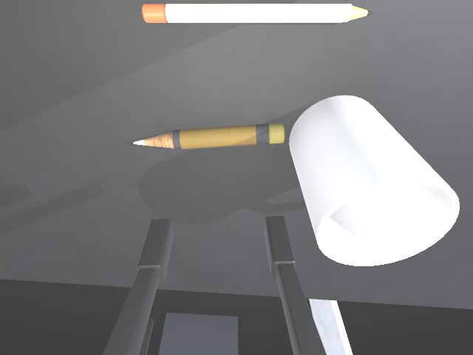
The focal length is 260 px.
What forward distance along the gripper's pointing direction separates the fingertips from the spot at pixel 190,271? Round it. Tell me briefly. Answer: Looks like 11 cm.
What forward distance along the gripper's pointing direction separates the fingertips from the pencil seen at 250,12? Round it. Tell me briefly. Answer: Looks like 9 cm.
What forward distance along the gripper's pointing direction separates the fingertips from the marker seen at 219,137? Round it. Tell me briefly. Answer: Looks like 9 cm.
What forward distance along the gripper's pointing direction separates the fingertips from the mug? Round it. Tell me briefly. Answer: Looks like 2 cm.
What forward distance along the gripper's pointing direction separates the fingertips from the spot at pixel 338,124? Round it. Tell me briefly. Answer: Looks like 6 cm.
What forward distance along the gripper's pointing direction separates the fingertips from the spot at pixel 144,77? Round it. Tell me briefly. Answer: Looks like 11 cm.
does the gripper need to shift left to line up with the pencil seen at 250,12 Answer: no
